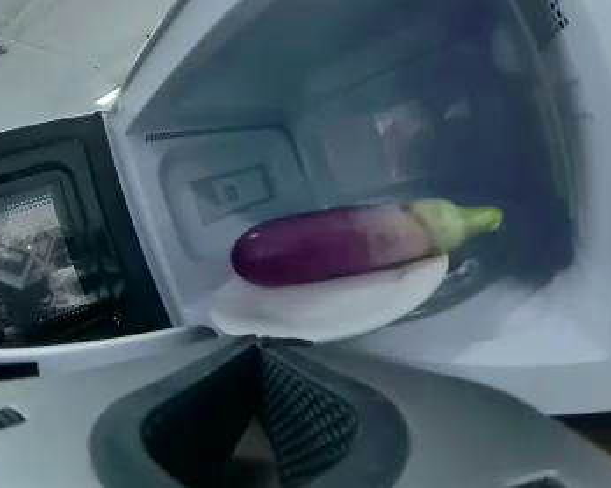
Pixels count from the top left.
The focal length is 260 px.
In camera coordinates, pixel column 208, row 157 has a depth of 28 cm.
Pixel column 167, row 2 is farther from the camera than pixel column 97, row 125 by 187 cm.
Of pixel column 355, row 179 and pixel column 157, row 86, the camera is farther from pixel column 355, row 179.
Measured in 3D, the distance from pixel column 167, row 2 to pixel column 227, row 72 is 360 cm.
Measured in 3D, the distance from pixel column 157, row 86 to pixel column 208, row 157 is 14 cm.
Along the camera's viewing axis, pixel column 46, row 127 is 14 cm out.
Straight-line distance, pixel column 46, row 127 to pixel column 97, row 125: 5 cm.
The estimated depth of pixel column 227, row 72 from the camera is 16 cm.
